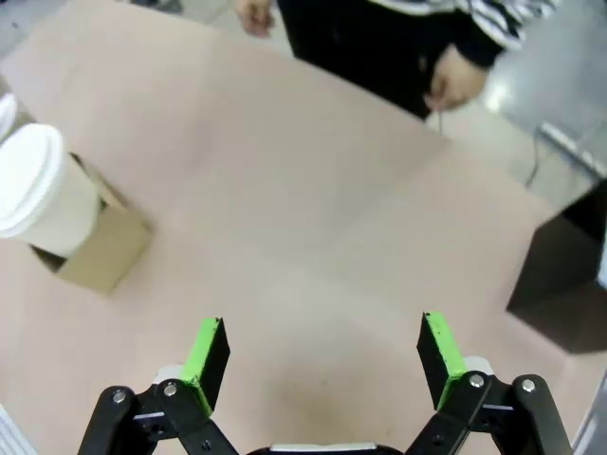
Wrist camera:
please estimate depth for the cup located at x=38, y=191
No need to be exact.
The cup located at x=38, y=191 has a depth from the camera of 192 mm.

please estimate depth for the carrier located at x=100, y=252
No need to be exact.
The range from the camera to the carrier located at x=100, y=252 is 277 mm.

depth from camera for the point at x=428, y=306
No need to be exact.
The estimated depth of the point at x=428, y=306 from the camera is 311 mm.

